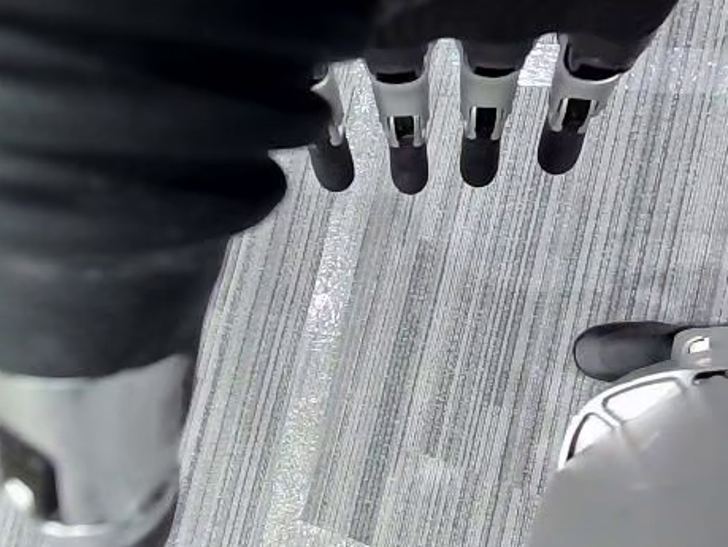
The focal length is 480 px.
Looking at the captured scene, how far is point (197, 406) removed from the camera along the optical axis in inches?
27.66

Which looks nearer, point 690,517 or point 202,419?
point 690,517

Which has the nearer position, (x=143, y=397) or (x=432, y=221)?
(x=143, y=397)

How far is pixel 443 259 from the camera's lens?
0.61 meters

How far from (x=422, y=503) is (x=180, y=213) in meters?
0.61

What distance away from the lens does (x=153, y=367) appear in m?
0.07

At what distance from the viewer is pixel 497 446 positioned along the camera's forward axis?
0.57 metres

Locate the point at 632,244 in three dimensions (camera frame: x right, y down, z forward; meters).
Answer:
(0.311, -0.033, 0.537)

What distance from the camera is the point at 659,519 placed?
163 millimetres

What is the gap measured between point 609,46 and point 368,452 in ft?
1.95

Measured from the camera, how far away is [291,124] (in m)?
0.07

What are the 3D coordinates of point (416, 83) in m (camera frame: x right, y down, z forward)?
(0.015, -0.054, 0.133)

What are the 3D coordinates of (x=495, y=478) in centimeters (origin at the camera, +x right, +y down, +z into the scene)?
(15.6, 24.2, 56.7)

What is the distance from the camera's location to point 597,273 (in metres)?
0.55

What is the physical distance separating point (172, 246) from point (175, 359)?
19mm

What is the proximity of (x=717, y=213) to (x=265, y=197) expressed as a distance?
1.992ft

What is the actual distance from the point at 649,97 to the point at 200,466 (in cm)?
75.3

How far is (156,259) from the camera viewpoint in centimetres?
6.4

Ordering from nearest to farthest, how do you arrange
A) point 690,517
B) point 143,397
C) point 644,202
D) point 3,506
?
1. point 143,397
2. point 690,517
3. point 644,202
4. point 3,506

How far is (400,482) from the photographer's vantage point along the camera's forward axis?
0.60 m

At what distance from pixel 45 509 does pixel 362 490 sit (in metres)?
0.60

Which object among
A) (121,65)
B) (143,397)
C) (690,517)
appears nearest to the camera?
(121,65)
